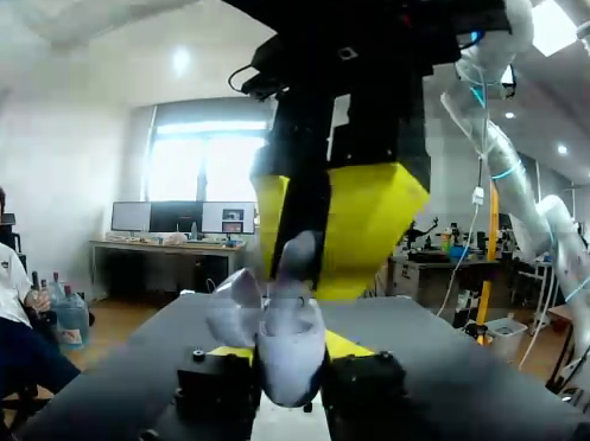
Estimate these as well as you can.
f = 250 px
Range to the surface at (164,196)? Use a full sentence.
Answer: Measured from the camera, the surface at (164,196) is 2894 millimeters away.
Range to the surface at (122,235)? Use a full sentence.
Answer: Measured from the camera, the surface at (122,235) is 2368 millimeters away.
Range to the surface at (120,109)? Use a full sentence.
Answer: Measured from the camera, the surface at (120,109) is 2409 millimeters away.
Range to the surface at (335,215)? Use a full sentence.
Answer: Measured from the camera, the surface at (335,215) is 65 millimeters away.
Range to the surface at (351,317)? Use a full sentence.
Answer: Measured from the camera, the surface at (351,317) is 546 millimeters away.
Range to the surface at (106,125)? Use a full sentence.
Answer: Measured from the camera, the surface at (106,125) is 2197 millimeters away.
